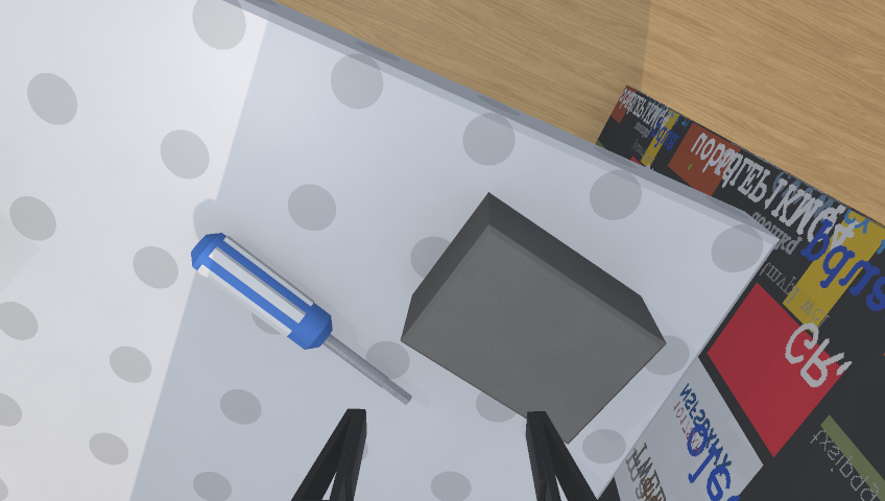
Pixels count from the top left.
Getting the TCP in line with the screwdriver at <277, 302> takes 5 centimeters left and 0 centimeters up.
Measured along the approach axis, the fingertips are short of the block at <530, 320> by 3 centimeters.
Seen from the wrist camera, the block at <530, 320> is offset from the fingertips by 2 centimeters right.
In the gripper's frame, the block at <530, 320> sits relative to its pointing line, up or down, at 1 centimeter up.
The separation between the fingertips and the spot at <845, 372> measures 20 centimeters.
The approach-axis offset between the TCP and the spot at <168, 356> is 7 centimeters.
The side-to-side move that centers the gripper on the spot at <168, 356> is 9 centimeters left.
